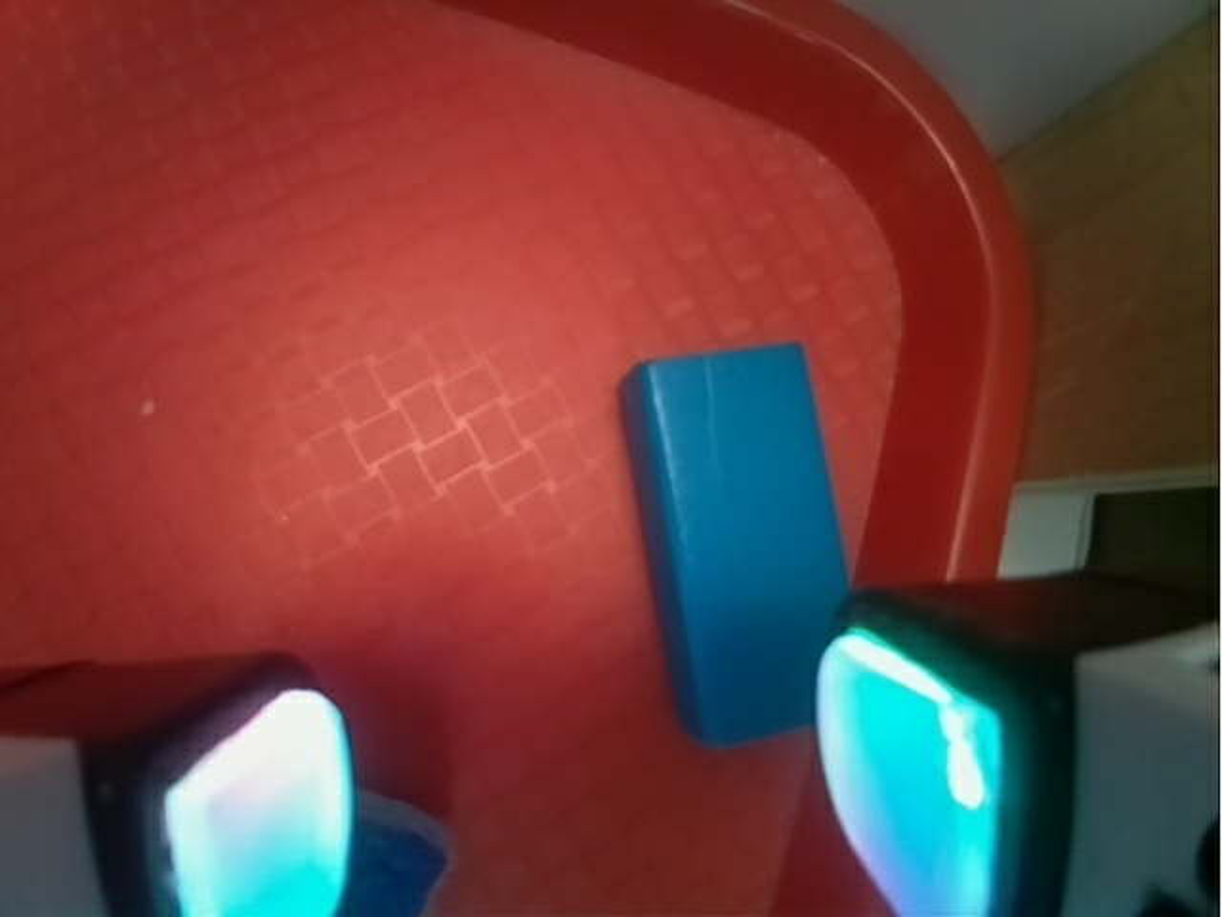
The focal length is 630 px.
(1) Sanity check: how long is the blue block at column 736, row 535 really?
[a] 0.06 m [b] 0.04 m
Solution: [a]
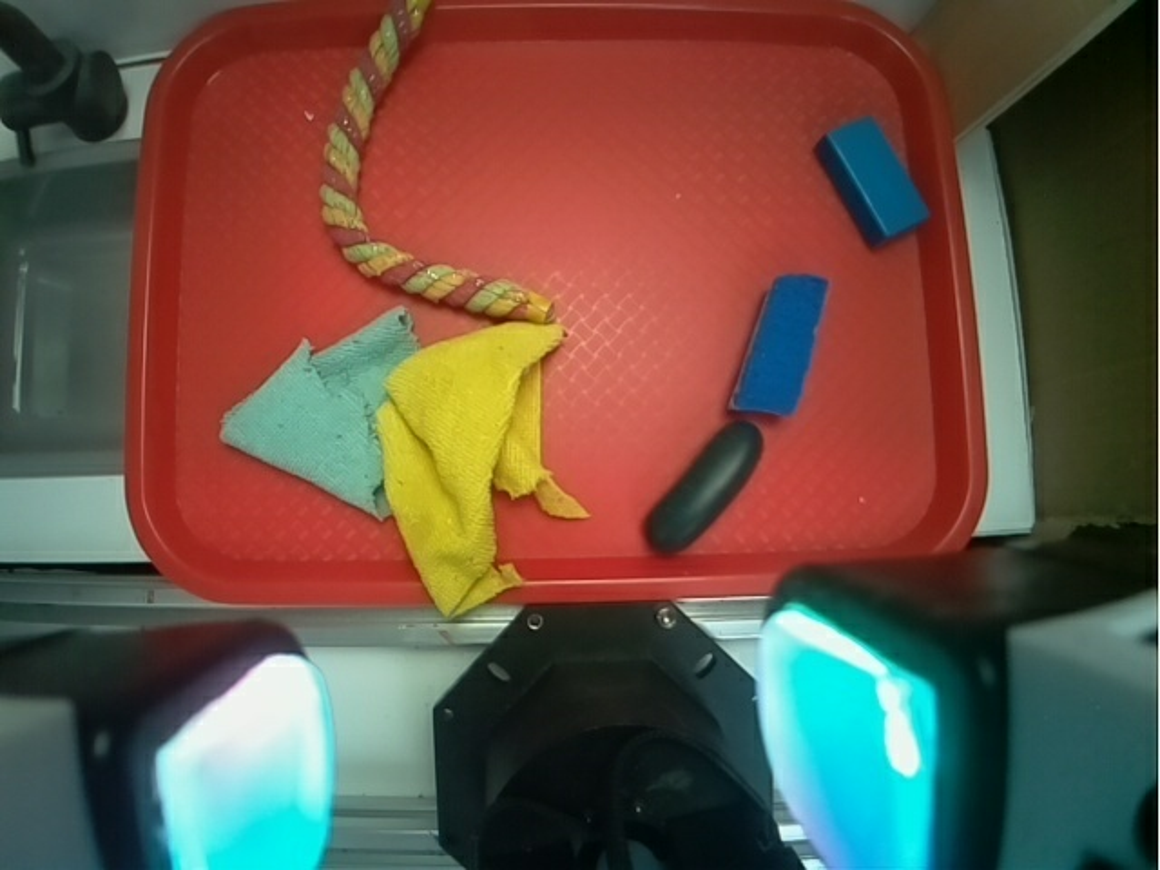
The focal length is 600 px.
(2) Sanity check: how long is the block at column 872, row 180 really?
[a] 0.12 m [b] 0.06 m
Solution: [b]
